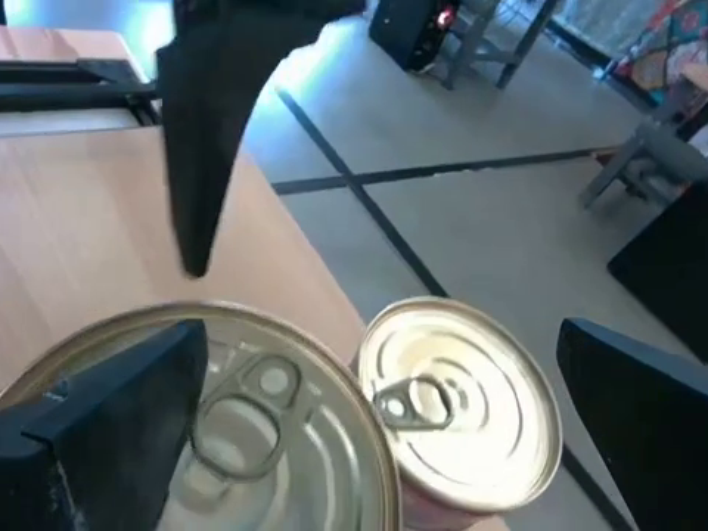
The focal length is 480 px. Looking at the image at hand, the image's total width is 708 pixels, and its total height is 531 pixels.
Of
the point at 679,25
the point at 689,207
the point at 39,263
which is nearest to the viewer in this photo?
the point at 39,263

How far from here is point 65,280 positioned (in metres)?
0.245

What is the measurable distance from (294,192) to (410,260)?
529 millimetres

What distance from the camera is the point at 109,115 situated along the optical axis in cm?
56.9

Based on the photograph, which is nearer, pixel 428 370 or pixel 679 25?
pixel 428 370

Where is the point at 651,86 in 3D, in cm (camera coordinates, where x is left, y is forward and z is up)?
(-245.9, 395.2, 148.2)

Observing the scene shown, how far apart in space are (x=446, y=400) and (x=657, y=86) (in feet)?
15.512

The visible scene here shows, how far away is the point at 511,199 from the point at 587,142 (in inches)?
51.31

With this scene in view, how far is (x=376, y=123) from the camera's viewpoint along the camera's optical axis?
2494 millimetres

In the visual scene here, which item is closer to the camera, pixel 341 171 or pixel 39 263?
pixel 39 263

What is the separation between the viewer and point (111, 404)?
6.8 centimetres

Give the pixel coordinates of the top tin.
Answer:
(226, 428)

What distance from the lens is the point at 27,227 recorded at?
257 millimetres

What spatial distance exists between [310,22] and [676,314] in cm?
246.5

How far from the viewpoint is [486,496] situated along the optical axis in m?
0.158

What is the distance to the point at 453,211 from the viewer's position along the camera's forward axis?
2188 millimetres

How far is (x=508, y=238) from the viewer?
2.203 metres

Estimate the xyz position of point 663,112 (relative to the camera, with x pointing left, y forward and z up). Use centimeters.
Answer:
(-153.3, 237.0, 75.7)
